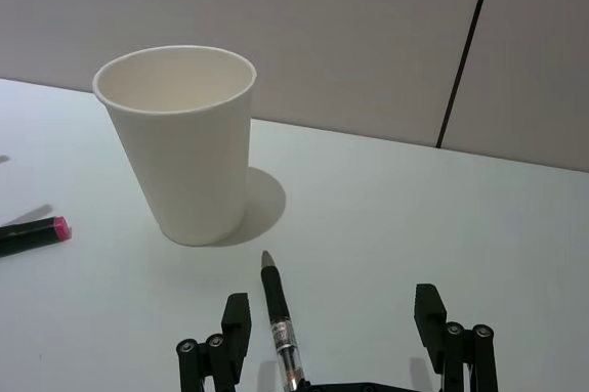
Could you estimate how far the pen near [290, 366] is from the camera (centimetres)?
About 21.6 cm from the camera.

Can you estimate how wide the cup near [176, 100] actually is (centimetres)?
I'd put it at 7.8 cm.

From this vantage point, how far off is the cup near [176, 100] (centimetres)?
The cup near [176, 100] sits about 28.1 cm away.

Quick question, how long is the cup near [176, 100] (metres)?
I'd put the cup near [176, 100] at 0.132 m.

